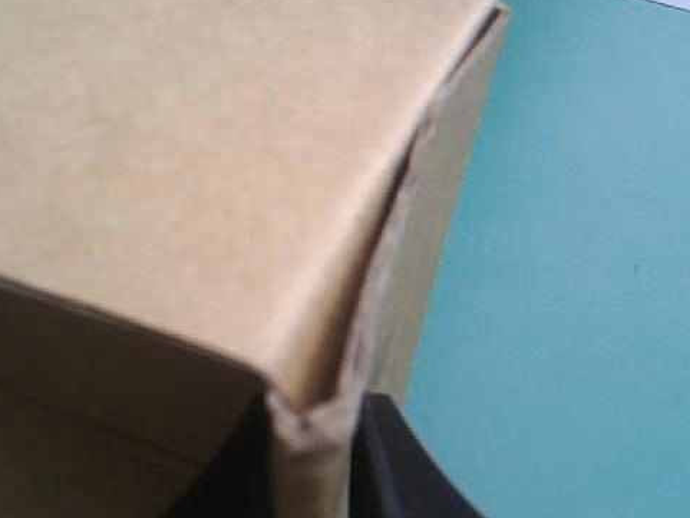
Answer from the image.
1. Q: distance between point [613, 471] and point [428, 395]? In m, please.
roughly 0.069 metres
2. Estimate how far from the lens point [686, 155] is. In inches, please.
roughly 14.2 inches
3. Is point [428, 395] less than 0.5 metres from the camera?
yes
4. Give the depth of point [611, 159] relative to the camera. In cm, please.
roughly 35.7 centimetres
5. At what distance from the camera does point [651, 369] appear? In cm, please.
roughly 28.5 centimetres
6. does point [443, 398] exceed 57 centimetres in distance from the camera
no
